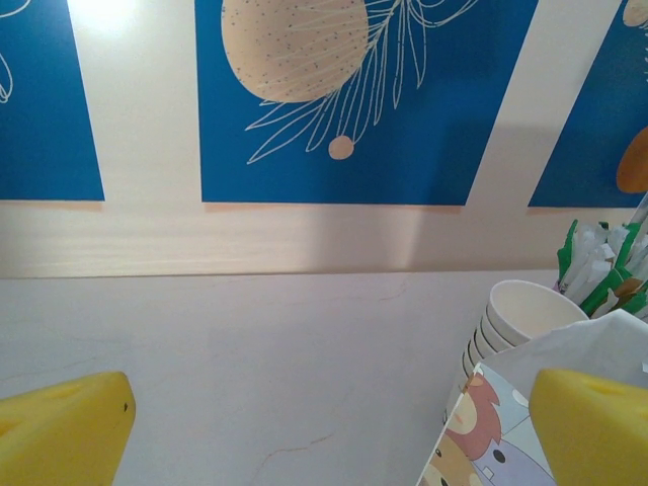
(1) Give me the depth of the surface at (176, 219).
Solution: Approximately 561mm.
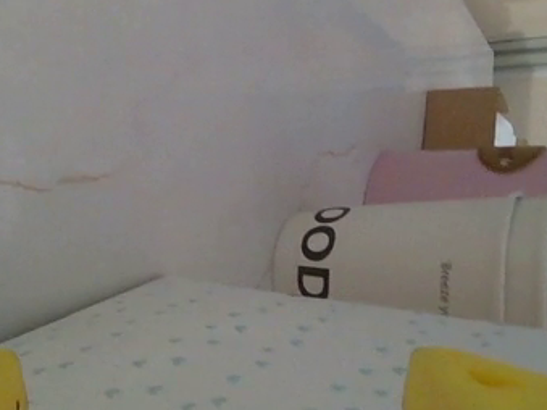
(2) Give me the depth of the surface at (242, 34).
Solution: Approximately 295mm.
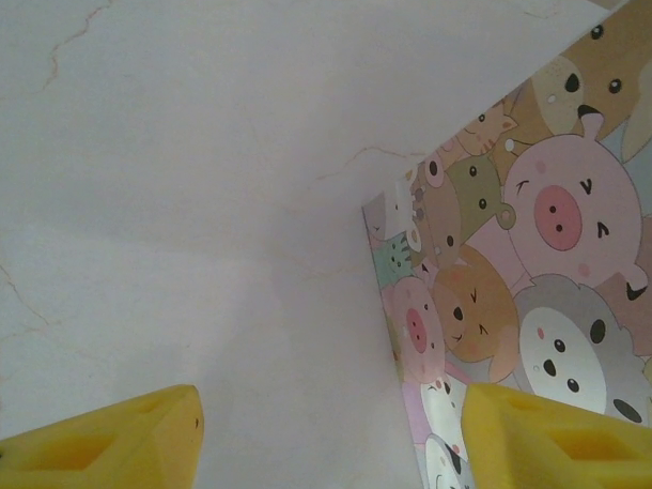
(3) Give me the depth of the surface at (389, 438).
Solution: Approximately 287mm.
